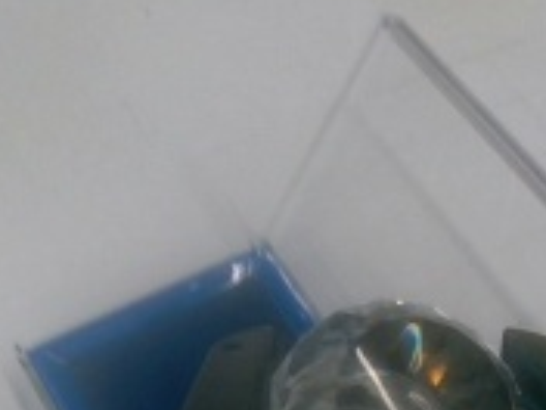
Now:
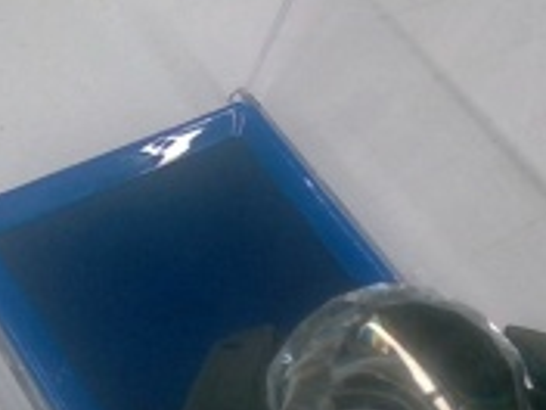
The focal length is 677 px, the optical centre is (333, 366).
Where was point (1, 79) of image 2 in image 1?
[75, 223]
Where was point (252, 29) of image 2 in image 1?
[275, 170]
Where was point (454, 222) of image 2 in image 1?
hidden
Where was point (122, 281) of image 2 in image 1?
[162, 398]
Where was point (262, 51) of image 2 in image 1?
[281, 190]
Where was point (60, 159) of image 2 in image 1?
[118, 290]
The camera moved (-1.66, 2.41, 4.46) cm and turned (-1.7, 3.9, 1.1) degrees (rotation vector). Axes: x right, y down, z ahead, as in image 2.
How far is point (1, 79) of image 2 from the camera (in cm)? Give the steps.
Same point in image 1: (75, 223)
Lens distortion: small
Corrected for the turn = (75, 223) rotated by (1.7, -3.9, -1.1) degrees = (16, 203)
Shift in y = 203 - 79 = 124 px
Pixels from centre = 203 - 366 = -163 px
Depth = (focal length * move down - pixels from centre * move ahead) / shift = (677 * 2.41 - (-163) * 4.46) / 124 = (1631.57 - (-726.98)) / 124 = 2358.55 / 124 = 19.0 cm
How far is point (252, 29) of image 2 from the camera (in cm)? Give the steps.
Same point in image 1: (275, 170)
Lens distortion: small
Corrected for the turn = (275, 170) rotated by (1.7, -3.9, -1.1) degrees = (223, 148)
Shift in y = 148 - 29 = 119 px
Pixels from centre = 148 - 366 = -218 px
Depth = (focal length * move down - pixels from centre * move ahead) / shift = (677 * 2.41 - (-218) * 4.46) / 119 = (1631.57 - (-972.28)) / 119 = 2603.85 / 119 = 21.9 cm
